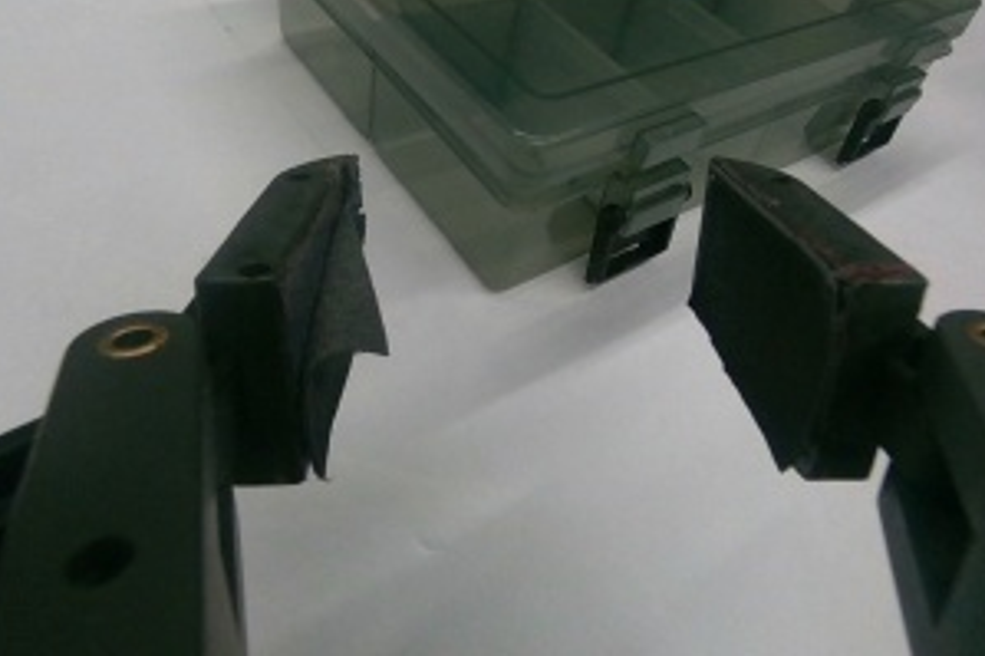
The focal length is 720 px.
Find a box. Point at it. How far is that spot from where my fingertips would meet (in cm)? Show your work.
Where the fingertips would meet: pixel (526, 229), depth ≈ 10.8 cm
Box: pixel (555, 54), depth ≈ 16.8 cm
Ahead = object depth - fingertip depth = 16.8 - 10.8 = 6.0 cm
Right of the fingertips ≈ 0.9 cm
Down from the fingertips ≈ -4.4 cm
Straight-line distance = √(ahead² + right² + down²) = √(6.0² + 0.9² + (-4.4)²) = 7.5 cm
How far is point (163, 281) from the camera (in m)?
0.164
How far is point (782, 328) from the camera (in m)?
0.089
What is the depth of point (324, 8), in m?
0.193
